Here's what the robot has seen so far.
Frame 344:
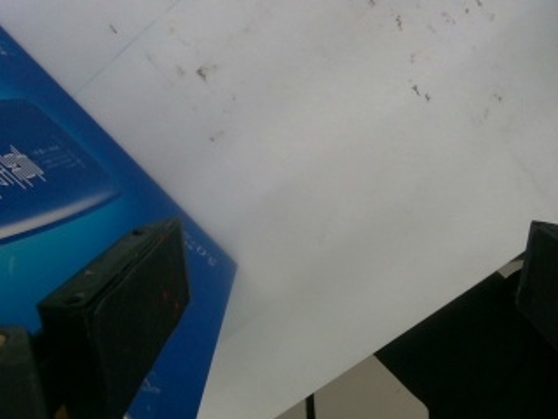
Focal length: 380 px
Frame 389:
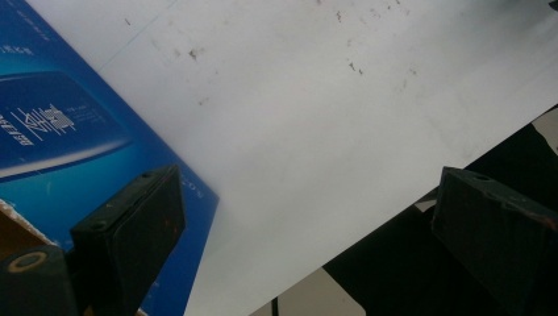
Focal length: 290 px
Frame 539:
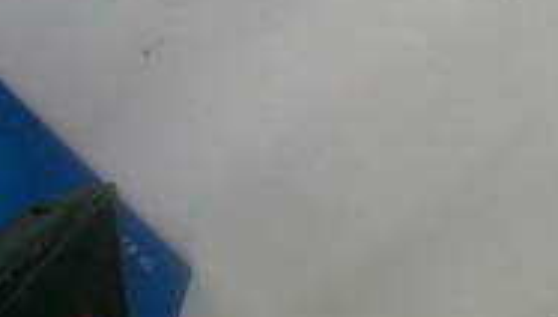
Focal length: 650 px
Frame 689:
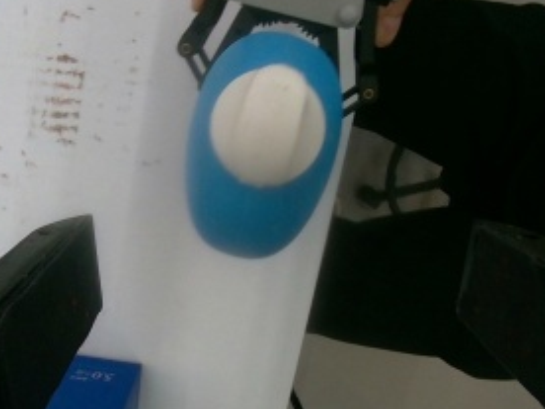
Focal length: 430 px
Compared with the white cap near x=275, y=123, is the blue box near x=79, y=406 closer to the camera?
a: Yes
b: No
b
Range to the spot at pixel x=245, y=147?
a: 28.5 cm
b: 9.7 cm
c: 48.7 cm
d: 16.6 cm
d
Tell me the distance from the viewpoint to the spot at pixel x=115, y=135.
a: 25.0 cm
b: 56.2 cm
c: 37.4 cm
c
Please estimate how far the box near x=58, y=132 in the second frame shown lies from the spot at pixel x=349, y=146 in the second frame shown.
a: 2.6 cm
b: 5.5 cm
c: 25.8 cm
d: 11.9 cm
c
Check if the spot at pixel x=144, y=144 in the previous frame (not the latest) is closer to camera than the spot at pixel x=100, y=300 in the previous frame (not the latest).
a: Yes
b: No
b
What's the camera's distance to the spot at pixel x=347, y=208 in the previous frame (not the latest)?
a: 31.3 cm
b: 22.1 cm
a
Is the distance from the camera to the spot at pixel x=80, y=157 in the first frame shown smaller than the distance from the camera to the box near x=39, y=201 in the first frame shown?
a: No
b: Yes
a
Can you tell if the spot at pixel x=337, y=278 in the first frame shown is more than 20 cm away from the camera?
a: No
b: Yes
b
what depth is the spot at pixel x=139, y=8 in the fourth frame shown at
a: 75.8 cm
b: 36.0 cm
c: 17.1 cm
b
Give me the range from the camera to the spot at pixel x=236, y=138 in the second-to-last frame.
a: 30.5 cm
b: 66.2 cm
a
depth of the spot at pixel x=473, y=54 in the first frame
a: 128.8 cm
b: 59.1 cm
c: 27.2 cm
c
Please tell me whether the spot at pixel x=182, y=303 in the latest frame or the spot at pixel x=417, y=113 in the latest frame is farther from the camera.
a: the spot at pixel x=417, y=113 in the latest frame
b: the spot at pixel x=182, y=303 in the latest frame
a
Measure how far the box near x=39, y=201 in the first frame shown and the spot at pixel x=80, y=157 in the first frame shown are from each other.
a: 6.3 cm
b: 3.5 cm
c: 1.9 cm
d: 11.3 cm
a
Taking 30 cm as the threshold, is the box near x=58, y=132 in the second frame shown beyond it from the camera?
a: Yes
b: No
b
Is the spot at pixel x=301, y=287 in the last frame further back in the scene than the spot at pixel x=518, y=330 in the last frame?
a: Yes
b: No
a
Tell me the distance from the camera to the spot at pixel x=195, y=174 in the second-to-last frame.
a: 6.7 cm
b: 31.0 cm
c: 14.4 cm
b
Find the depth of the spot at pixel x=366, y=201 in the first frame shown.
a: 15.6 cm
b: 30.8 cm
b
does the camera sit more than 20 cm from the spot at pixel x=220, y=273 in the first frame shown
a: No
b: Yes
b
